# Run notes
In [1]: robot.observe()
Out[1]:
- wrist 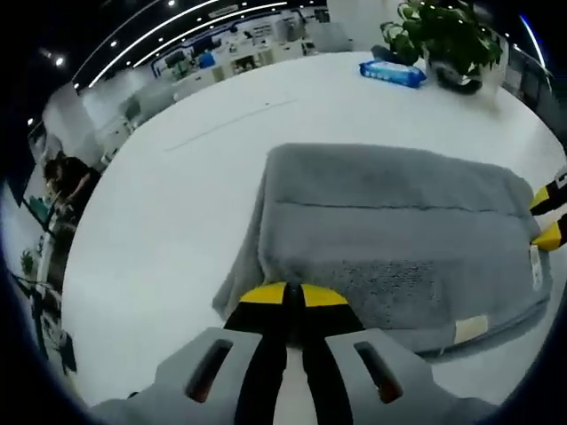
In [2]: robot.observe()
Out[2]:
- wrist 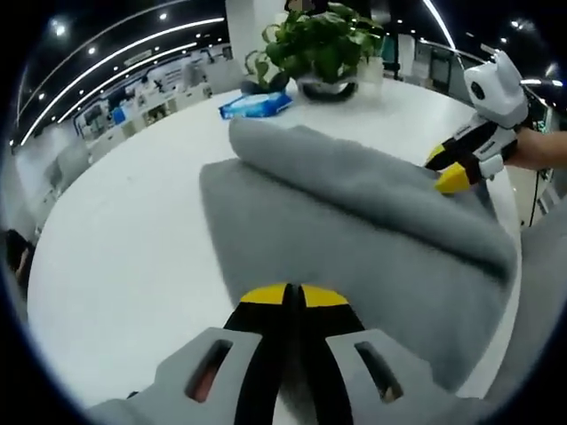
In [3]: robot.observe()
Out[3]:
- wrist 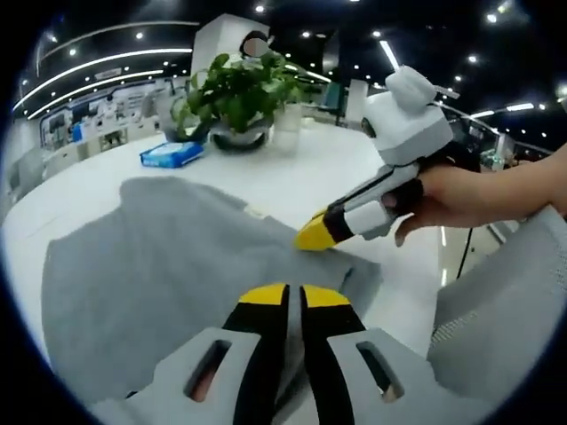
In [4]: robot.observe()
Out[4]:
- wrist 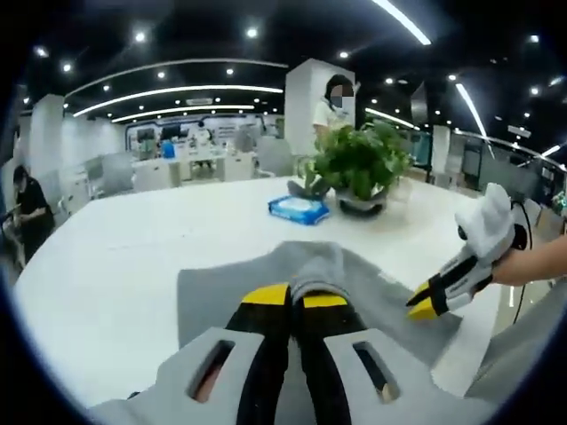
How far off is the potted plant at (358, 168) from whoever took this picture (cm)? 49.3 centimetres.
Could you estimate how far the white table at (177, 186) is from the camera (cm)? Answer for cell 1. 24.5 centimetres.
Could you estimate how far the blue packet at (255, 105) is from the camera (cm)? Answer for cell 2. 38.0 centimetres.
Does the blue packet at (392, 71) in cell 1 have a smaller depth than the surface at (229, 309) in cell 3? No.
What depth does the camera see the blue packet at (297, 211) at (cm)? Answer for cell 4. 54.1 centimetres.
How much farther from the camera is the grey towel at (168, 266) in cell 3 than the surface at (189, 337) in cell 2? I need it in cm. 4.7 centimetres.
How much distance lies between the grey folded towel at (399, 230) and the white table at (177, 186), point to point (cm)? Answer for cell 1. 27.6 centimetres.
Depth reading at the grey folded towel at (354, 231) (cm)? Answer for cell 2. 14.4 centimetres.
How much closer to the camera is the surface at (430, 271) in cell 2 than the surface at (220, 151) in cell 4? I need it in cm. 289.5 centimetres.
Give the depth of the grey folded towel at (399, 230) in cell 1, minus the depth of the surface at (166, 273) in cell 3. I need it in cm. -3.0 centimetres.
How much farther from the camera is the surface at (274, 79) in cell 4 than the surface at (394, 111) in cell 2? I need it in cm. 367.4 centimetres.
